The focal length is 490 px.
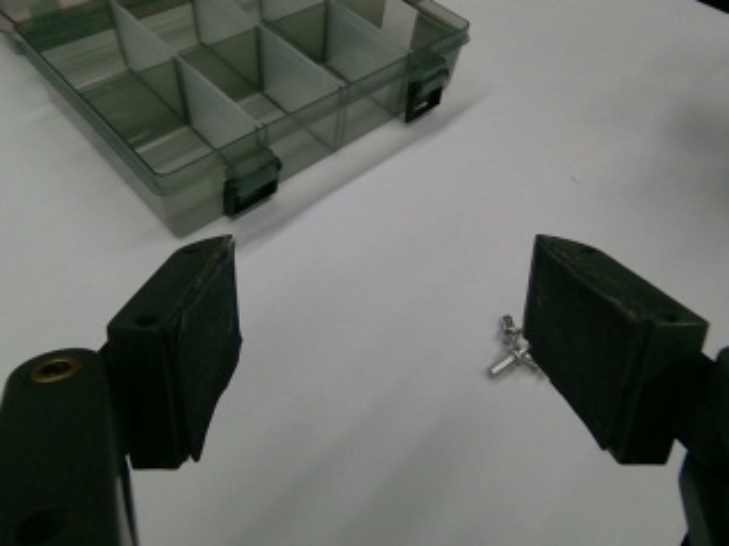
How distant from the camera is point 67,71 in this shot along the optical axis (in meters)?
0.258

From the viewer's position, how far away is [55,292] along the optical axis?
19.5cm

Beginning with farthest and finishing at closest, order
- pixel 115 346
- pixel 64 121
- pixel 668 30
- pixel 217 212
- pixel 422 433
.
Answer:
pixel 668 30 → pixel 64 121 → pixel 217 212 → pixel 422 433 → pixel 115 346

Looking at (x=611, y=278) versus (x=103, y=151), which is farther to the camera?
(x=103, y=151)

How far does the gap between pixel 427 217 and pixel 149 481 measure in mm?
164

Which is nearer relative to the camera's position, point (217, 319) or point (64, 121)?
point (217, 319)

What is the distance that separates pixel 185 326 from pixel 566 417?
166mm

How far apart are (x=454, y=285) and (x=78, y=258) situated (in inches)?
6.42

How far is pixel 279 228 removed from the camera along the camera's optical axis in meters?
0.228

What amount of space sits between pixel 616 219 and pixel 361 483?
19.1cm

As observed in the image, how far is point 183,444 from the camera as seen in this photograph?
0.240 feet

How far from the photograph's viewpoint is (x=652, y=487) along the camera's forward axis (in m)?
0.182

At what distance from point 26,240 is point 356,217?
14.6 cm

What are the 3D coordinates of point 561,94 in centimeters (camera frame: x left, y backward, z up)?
(-12.7, -32.0, 11.5)

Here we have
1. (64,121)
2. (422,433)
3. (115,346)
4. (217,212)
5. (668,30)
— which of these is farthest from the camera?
(668,30)

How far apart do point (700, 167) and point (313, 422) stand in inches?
10.75

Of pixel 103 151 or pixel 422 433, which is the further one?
pixel 103 151

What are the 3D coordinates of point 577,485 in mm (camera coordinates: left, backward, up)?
(-76, -179, -77)

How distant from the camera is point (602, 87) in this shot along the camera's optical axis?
1.085 ft

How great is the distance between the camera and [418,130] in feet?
0.924

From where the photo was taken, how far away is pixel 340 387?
188 millimetres

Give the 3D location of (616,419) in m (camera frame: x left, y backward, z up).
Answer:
(-0.040, -0.079, -0.023)

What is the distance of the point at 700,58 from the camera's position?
0.370m
